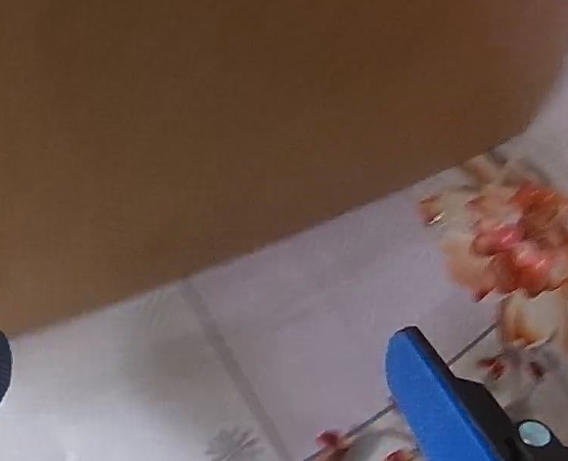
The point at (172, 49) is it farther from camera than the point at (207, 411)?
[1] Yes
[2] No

2

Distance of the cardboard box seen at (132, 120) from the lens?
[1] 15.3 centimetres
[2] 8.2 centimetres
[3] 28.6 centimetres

2

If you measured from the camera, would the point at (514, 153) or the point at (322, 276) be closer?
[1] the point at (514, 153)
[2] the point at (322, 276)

2

